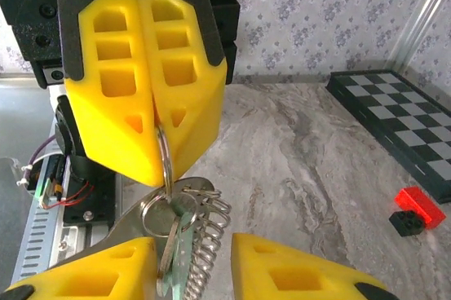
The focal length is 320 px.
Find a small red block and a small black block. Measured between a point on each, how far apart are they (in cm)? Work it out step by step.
Small red block: at (410, 198), depth ~ 48.8 cm
Small black block: at (408, 222), depth ~ 46.5 cm
Difference across the image ~ 3.7 cm
Depth difference = 48.8 - 46.5 = 2.3 cm
Total distance = sqrt(difference across the image**2 + depth difference**2) = sqrt(3.7**2 + 2.3**2) = 4.4 cm
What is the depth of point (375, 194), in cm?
52.8
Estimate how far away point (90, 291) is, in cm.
7.3
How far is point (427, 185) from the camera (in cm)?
53.7
